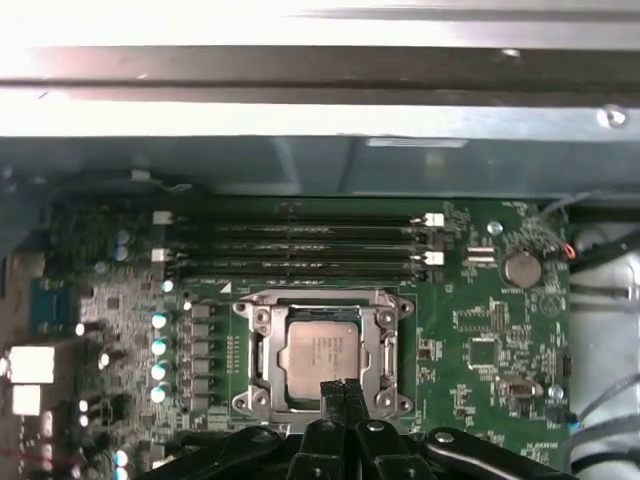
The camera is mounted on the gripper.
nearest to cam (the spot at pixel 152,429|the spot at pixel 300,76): The spot at pixel 300,76
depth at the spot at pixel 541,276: 22.9 cm
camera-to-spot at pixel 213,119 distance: 8.1 cm
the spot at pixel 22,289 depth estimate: 21.0 cm
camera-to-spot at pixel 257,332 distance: 22.6 cm
